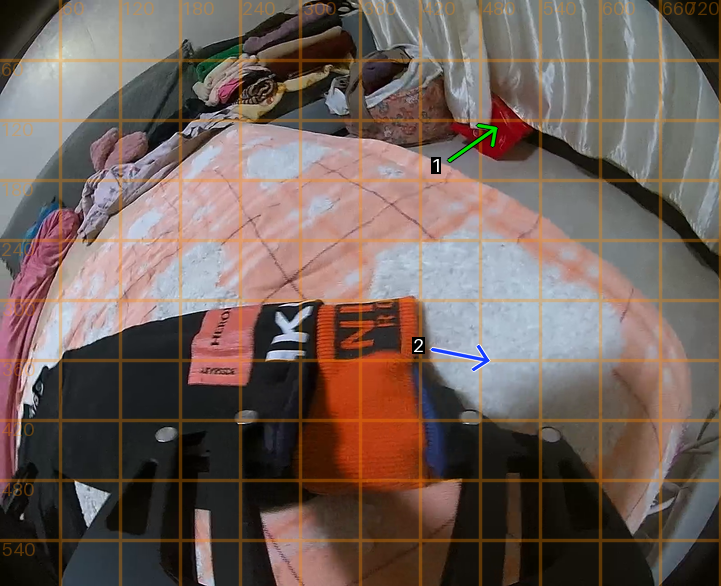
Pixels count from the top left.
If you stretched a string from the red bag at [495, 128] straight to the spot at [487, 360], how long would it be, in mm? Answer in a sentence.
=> They're about 1149 millimetres apart.
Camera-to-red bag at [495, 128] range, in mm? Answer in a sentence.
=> I'd estimate 861 millimetres.
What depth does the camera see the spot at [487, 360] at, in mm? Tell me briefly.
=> Close to 101 millimetres.
